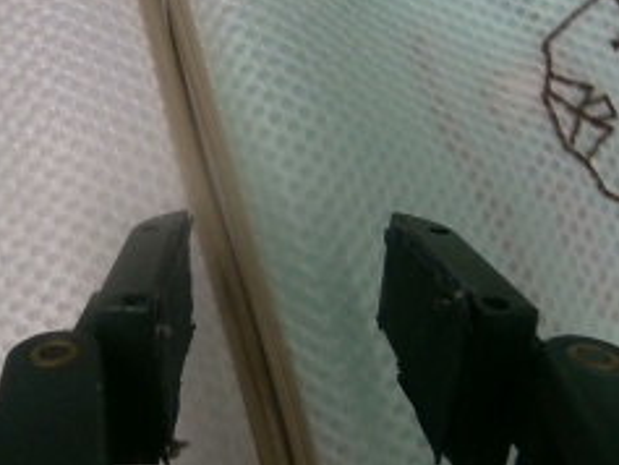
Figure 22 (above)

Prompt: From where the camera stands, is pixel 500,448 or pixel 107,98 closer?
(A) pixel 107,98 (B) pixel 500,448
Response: (B)

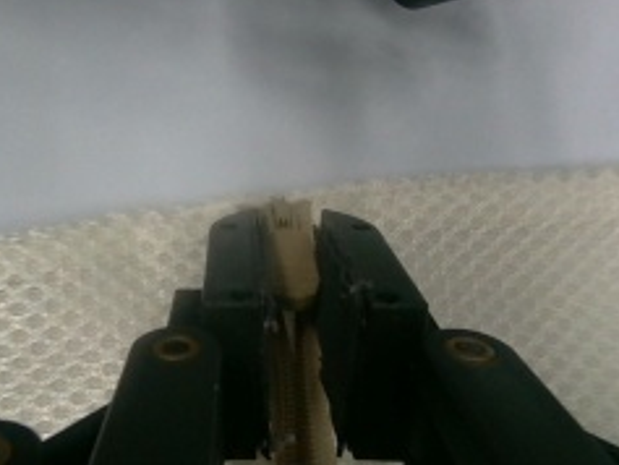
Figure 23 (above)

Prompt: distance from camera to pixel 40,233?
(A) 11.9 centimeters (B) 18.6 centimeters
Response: (A)

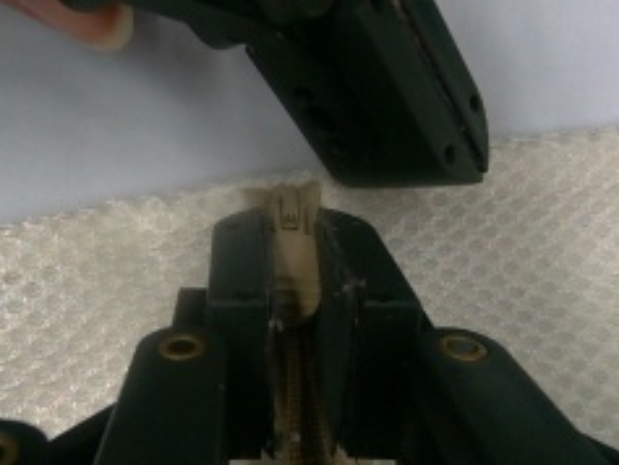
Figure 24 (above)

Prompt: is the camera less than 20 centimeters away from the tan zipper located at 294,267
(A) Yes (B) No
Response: (A)

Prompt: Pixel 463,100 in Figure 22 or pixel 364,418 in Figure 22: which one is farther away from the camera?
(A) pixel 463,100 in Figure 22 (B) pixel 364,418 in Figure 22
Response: (A)

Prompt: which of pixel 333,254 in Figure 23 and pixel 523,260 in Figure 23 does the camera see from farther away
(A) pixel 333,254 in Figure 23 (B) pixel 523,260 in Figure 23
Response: (B)

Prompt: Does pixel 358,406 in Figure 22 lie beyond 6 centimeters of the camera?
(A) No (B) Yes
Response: (B)

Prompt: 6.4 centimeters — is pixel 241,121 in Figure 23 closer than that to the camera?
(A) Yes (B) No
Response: (B)

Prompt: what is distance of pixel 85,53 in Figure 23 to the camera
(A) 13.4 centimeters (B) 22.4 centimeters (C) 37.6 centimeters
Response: (A)

